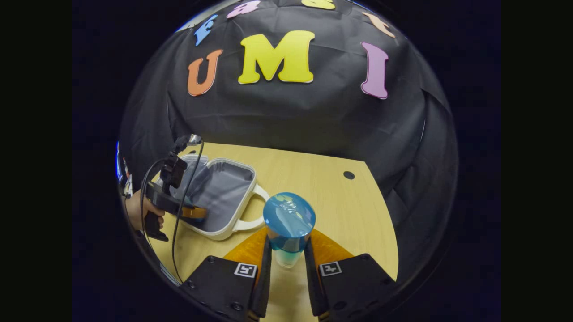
The camera sees the point at (343, 239) at a depth of 0.380 meters.
The camera sees the point at (352, 204) at a depth of 0.495 meters.
The camera sees the point at (338, 90) at a depth of 0.532 meters.
The camera sees the point at (372, 161) at a depth of 0.769 meters.
The camera sees the point at (363, 162) at a depth of 0.757 meters.
